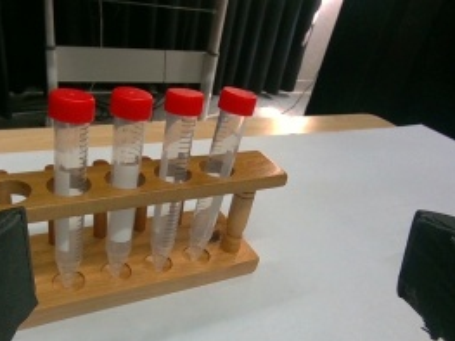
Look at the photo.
* **width of the red cap located at (71, 102) in scene:** 0.8in
* **range to the red cap located at (71, 102):** 6.6in
